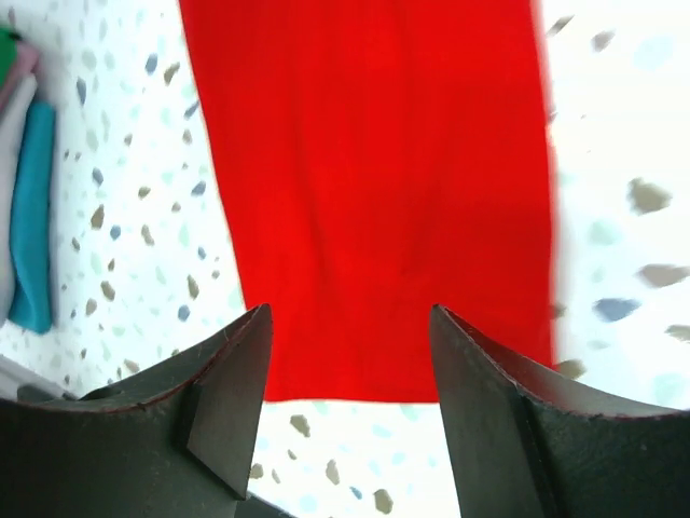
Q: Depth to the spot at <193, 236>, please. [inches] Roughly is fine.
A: 13
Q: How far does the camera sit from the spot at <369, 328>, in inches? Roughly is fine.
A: 11
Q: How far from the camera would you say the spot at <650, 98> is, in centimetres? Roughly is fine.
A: 19
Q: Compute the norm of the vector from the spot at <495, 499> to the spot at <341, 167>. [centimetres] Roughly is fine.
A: 21
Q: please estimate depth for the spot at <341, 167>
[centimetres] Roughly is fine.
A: 26
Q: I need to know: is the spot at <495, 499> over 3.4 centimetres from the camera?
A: Yes
